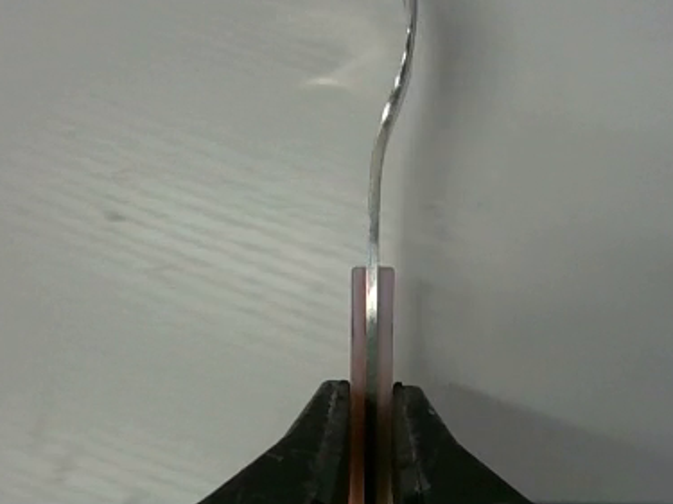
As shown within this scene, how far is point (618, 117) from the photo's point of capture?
168mm

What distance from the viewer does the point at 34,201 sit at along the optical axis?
193 mm

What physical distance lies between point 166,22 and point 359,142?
61mm

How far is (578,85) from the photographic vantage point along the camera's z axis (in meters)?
0.170

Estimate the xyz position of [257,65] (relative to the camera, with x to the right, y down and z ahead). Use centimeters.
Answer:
(-2.0, -4.7, 18.5)

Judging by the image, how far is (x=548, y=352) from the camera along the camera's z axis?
6.55 inches

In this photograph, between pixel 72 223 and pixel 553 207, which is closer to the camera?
pixel 553 207

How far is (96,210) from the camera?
190mm

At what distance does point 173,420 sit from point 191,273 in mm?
38

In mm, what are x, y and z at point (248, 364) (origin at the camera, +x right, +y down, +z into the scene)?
(-22, 29, 179)

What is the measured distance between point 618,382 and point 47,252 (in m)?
0.149

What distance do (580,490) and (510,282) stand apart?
0.053m

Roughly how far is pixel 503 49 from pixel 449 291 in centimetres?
6.1

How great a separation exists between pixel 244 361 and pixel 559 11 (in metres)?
0.116

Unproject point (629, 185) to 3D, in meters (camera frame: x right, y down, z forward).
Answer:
(0.070, -0.016, 0.166)

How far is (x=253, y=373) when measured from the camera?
7.03 inches

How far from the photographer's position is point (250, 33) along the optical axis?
186 mm

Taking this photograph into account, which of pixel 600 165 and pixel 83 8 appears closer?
pixel 600 165

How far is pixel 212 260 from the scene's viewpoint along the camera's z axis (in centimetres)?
18.3

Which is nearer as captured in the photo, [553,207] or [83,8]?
[553,207]

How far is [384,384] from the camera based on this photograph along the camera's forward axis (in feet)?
0.496
